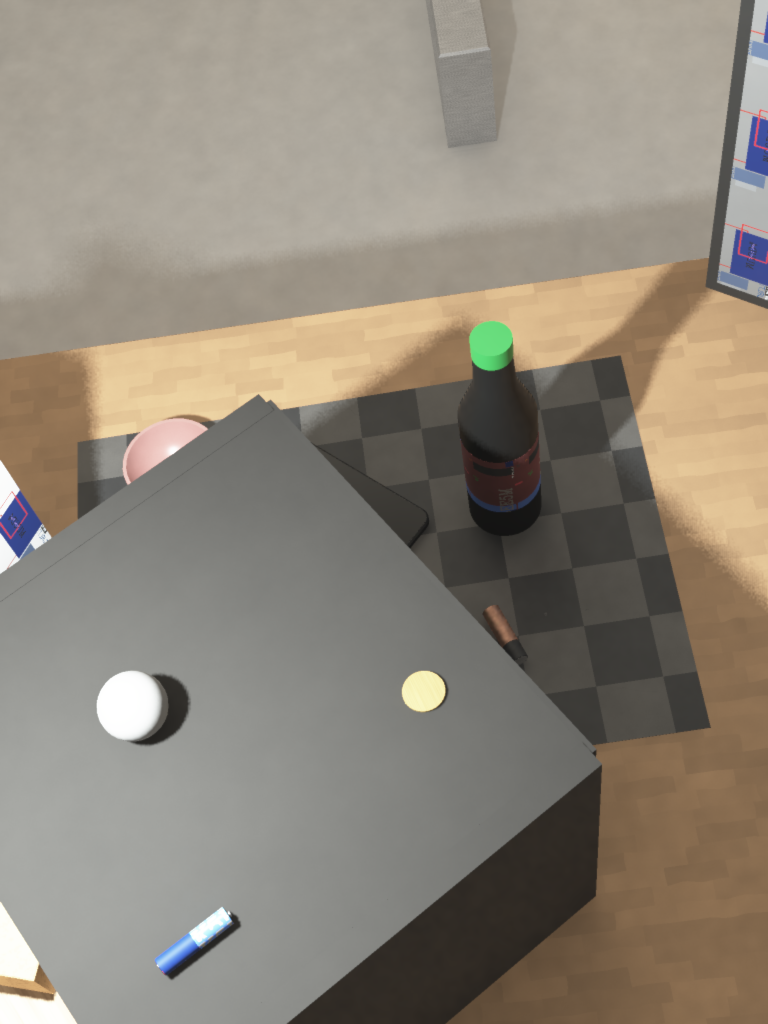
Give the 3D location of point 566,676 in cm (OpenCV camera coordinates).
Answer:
(14.1, 12.7, 110.7)

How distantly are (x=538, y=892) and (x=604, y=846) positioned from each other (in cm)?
15.6

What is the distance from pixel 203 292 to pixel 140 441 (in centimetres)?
128.2

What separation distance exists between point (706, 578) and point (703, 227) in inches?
55.66

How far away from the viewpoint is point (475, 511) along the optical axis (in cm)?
116.3

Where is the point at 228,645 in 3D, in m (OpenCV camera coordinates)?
(-0.092, 0.079, 0.845)

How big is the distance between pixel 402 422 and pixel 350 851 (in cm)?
53.5

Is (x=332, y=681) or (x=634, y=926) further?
(x=634, y=926)

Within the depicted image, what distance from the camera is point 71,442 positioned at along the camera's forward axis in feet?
4.171

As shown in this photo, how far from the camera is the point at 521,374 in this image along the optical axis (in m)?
1.251

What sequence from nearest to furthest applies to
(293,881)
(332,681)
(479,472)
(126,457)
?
1. (293,881)
2. (332,681)
3. (479,472)
4. (126,457)

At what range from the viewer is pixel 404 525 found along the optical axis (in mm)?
1180

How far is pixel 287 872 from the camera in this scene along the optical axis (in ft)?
2.538

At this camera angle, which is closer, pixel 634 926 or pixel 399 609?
pixel 399 609

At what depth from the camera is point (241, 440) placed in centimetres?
91.6

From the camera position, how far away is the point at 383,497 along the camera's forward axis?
3.924 ft

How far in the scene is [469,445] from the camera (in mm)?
1072
